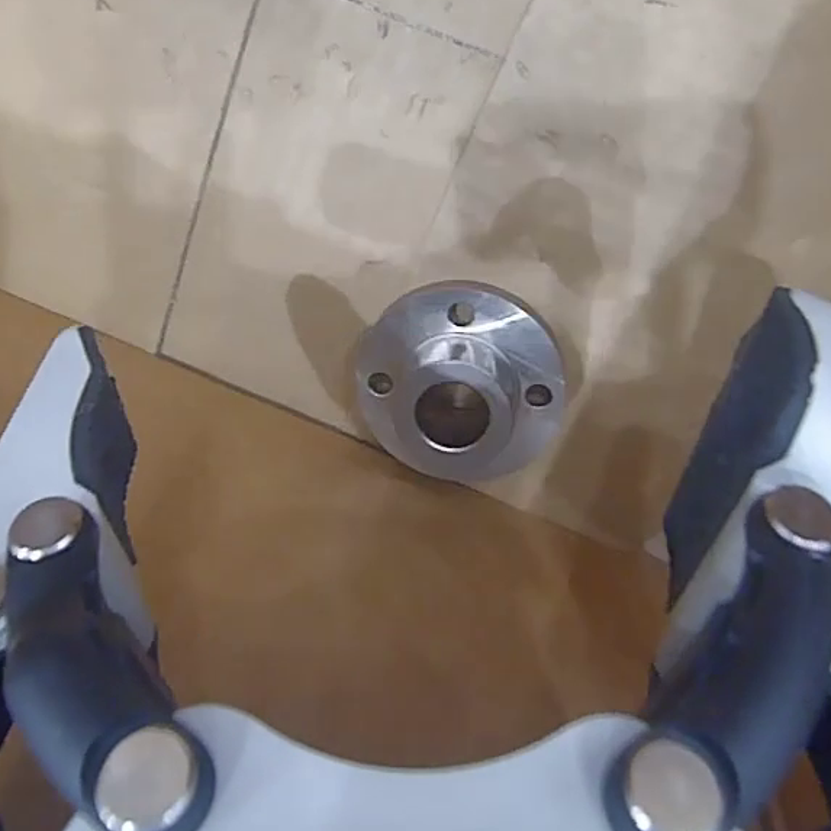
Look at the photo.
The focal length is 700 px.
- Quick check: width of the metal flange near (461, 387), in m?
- 0.06 metres
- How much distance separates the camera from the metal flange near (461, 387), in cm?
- 18 centimetres
